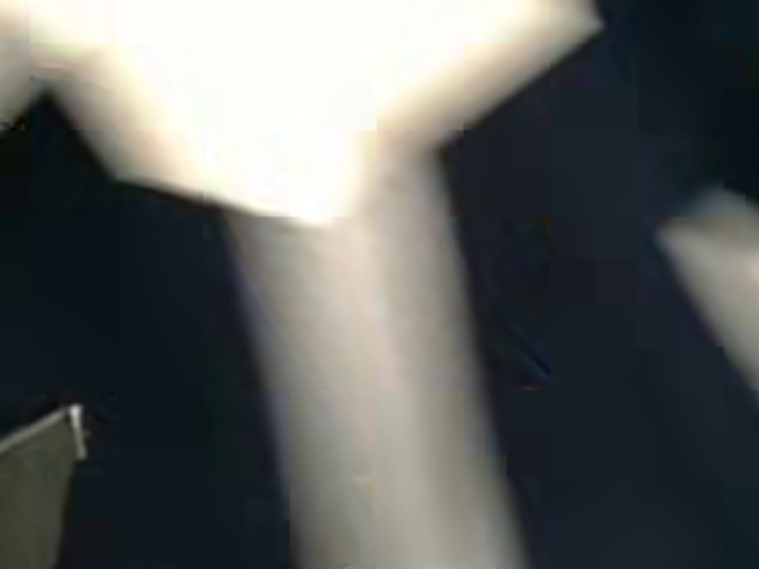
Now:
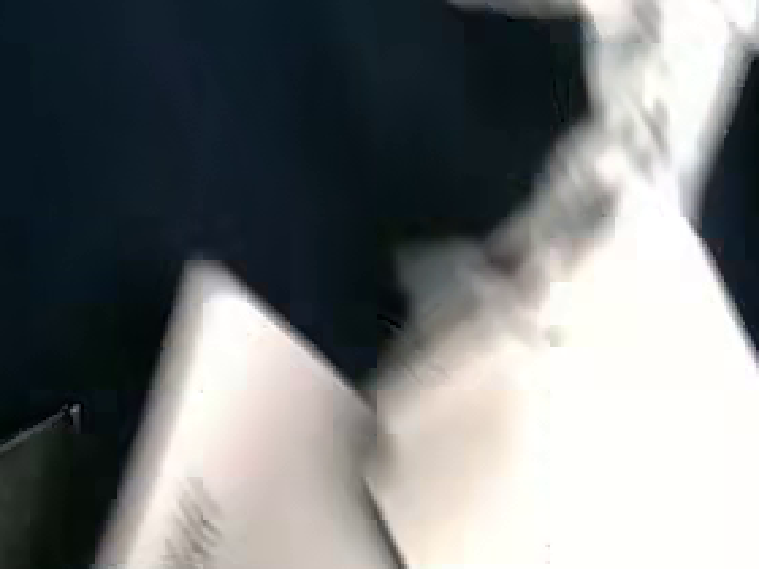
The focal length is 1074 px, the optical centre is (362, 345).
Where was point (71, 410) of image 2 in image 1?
on the gripper
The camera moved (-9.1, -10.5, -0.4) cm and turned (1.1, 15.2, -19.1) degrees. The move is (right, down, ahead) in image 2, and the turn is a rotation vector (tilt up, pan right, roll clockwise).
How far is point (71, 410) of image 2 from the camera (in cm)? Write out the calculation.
In image 1: it moves with the camera, so can't triangulate
Depth by eye ≈ 9.8 cm
